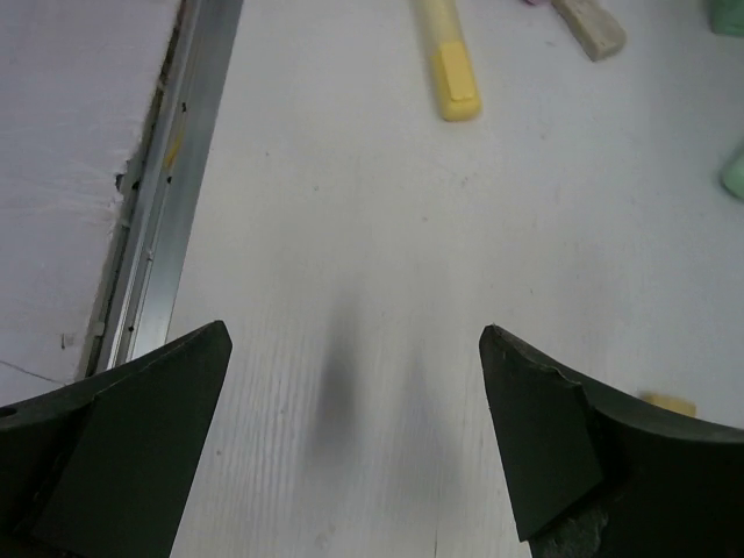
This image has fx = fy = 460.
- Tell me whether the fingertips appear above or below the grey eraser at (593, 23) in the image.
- The fingertips appear below the grey eraser at (593, 23) in the image.
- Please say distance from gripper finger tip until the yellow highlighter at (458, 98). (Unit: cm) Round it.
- Distance is 18 centimetres.
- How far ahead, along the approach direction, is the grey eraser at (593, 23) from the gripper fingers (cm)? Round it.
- Around 22 centimetres to go.
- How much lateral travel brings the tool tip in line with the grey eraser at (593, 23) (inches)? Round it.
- Around 6 inches right.
